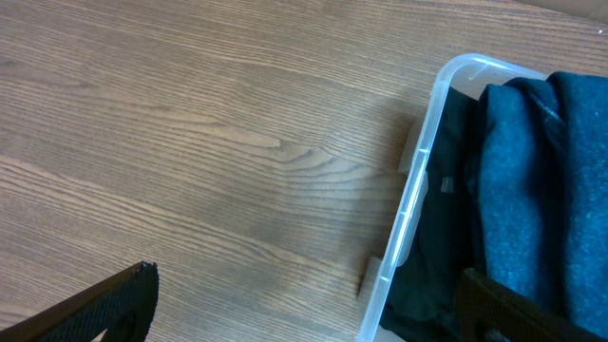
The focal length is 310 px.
### How much reach is still needed along the approach axis to get level with the garment @ (x=537, y=167)?
roughly 13.8 cm

### left or right to line up w/ the garment @ (x=537, y=167)?
right

